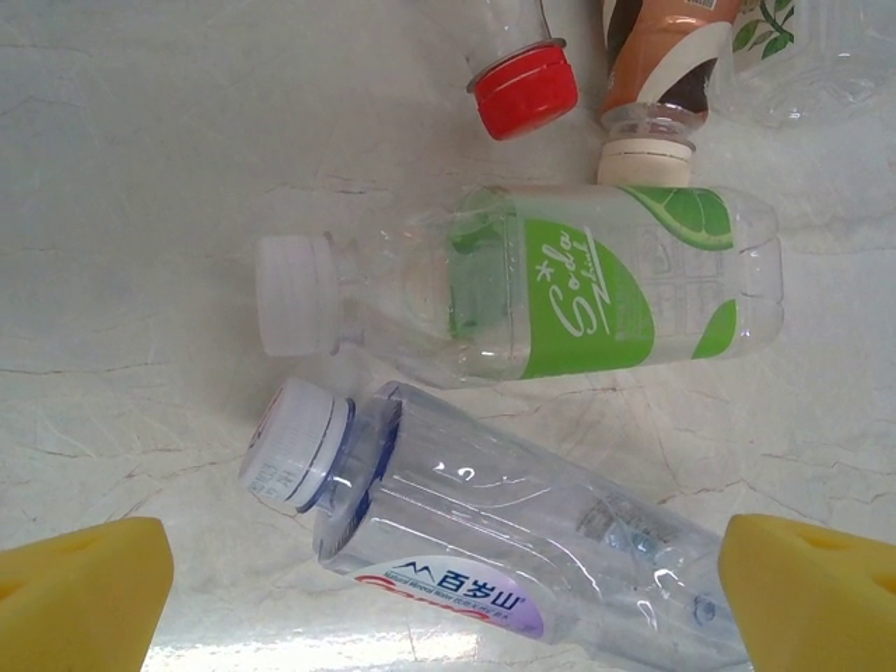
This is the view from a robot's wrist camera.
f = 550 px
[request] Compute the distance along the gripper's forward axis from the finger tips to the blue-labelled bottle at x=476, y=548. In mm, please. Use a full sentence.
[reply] In the pointing direction, the distance still to close between the jaws and the blue-labelled bottle at x=476, y=548 is 35 millimetres.
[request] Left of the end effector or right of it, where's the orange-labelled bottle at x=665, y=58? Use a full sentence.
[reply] Relative to my fingers, the orange-labelled bottle at x=665, y=58 is on my right.
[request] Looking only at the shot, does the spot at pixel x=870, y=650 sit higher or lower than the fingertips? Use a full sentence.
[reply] In the shot, the spot at pixel x=870, y=650 appears lower than the fingertips.
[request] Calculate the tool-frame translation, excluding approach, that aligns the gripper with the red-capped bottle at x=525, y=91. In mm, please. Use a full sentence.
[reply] It's 24 millimetres right and 67 millimetres up in the gripper's frame.
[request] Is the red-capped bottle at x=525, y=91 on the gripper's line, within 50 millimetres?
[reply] No.
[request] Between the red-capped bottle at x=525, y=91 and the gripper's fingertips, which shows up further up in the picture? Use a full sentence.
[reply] In the picture, the red-capped bottle at x=525, y=91 appears further up.
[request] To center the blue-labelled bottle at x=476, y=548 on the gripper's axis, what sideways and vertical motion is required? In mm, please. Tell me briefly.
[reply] The gripper should go 9 millimetres right and 38 millimetres down.
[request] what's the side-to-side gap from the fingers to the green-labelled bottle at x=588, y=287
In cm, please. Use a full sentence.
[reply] Lining my fingers up with the green-labelled bottle at x=588, y=287 takes a sideways move of 3.9 centimetres right.
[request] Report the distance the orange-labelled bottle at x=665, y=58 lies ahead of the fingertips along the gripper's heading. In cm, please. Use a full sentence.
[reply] The approach depth from the fingertips to the orange-labelled bottle at x=665, y=58 is about 13.9 centimetres.
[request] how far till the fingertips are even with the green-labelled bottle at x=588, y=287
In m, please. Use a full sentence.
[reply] The green-labelled bottle at x=588, y=287 lies ahead of the gripper tips, along the gripper axis, by 0.069 metres.
